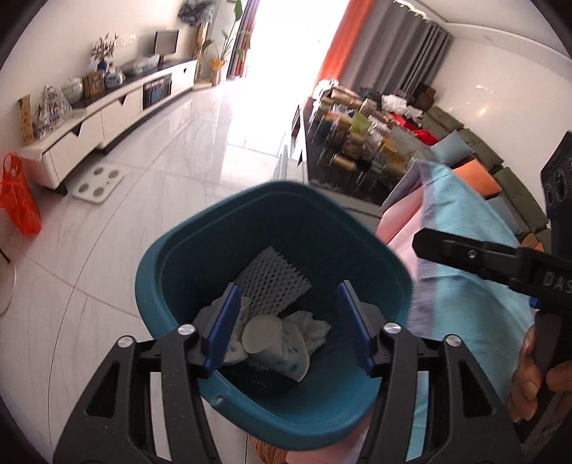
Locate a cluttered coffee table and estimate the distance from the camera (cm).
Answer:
[358,150], 83.1 cm

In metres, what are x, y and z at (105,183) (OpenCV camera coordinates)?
(-0.947, -0.234, 0.810)

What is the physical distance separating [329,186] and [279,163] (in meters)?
0.765

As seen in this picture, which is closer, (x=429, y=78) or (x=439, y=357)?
(x=439, y=357)

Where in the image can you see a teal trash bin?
[250, 218]

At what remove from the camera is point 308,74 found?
2.655 meters

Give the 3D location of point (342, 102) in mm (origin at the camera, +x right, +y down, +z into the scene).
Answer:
(454, -1084, 1620)

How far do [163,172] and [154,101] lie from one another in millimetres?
842

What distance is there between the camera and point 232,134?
4.880 ft

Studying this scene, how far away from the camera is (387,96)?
2.139 meters

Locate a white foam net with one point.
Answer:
[272, 282]

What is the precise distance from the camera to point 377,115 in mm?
1738

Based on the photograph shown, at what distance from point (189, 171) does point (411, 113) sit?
248.7cm

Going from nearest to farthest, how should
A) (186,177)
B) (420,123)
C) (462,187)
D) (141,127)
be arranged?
(462,187) → (186,177) → (141,127) → (420,123)

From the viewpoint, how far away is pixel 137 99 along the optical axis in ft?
3.409

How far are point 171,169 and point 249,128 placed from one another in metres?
0.808

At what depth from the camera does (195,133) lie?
1.350m

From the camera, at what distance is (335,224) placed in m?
0.196

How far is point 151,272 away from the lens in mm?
113

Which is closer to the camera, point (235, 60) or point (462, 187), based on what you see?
point (462, 187)
